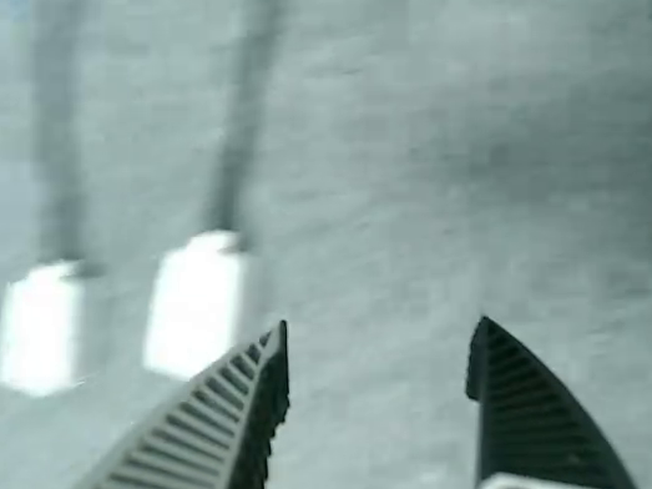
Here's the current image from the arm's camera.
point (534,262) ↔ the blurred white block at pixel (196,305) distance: 0.147 m
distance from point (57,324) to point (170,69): 0.152 m
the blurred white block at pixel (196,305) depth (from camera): 0.259 m
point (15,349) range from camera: 0.314 m
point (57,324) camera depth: 0.308 m
